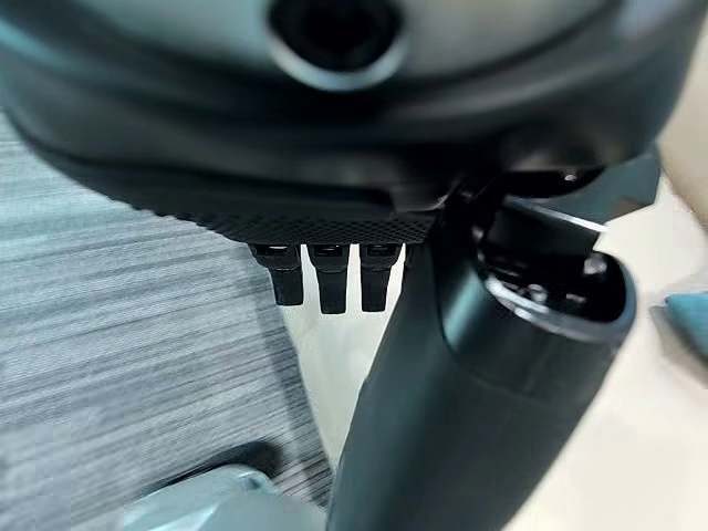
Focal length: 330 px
In terms of depth, which comes first from the camera: the spot at (322, 190) or the spot at (20, 483)? -> spot at (322, 190)
Camera-wise, the spot at (131, 418) or the spot at (197, 269), which is closer? -> spot at (131, 418)
How distant is the spot at (322, 190) from the spot at (21, 282), in centimeters? Leave out the unit. -> 76.1
Tell me the distance from the camera to the spot at (22, 272). In centimeters, please. Leave out the unit. -> 56.2
Does the spot at (13, 273) fall at a range of less than 100 cm from the camera? Return a boolean. -> True
How far back from the lens is the spot at (21, 282), in centimeters? Leave out the unit. -> 55.7
